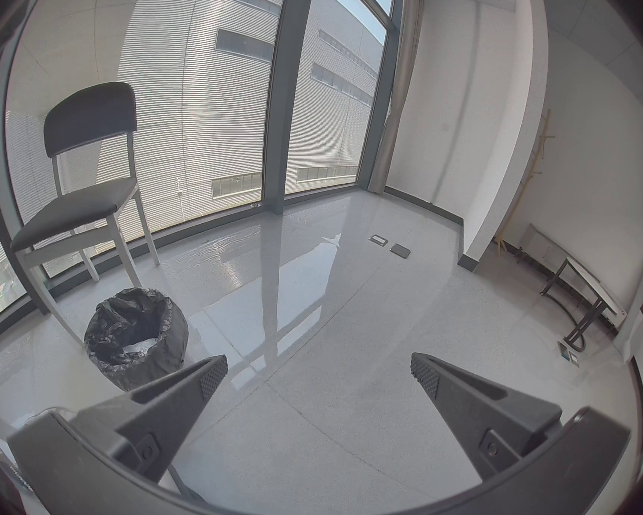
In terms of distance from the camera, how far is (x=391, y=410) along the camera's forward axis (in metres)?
0.466

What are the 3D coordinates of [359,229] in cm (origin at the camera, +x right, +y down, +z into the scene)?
(28.0, -20.2, 140.2)

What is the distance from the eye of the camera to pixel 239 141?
103.4 centimetres

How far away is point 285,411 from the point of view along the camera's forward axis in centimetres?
44.2

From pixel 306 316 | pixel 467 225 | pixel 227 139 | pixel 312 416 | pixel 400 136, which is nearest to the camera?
pixel 312 416

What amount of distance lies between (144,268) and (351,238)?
1.197 meters

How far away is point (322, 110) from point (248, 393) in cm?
189.7

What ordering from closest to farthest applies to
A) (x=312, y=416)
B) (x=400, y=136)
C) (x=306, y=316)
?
(x=312, y=416), (x=306, y=316), (x=400, y=136)

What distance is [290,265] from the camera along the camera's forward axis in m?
0.948

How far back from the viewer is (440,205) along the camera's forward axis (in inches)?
85.46

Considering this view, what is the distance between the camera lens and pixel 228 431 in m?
0.363

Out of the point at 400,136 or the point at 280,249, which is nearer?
the point at 280,249

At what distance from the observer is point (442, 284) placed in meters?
1.019

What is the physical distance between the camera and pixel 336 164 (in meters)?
1.950

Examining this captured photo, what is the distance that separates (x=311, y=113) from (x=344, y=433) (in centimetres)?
188.2

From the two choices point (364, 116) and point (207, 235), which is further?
point (364, 116)

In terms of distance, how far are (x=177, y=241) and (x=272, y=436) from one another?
1059 mm

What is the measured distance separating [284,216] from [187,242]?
69.0 cm

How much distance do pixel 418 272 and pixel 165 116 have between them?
62.76 inches

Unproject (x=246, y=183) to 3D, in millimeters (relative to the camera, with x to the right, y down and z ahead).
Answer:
(-513, -509, 1235)

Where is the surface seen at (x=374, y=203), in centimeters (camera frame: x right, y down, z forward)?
(56.0, -56.9, 198.3)

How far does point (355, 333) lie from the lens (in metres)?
0.689

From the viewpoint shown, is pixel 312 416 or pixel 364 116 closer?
pixel 312 416
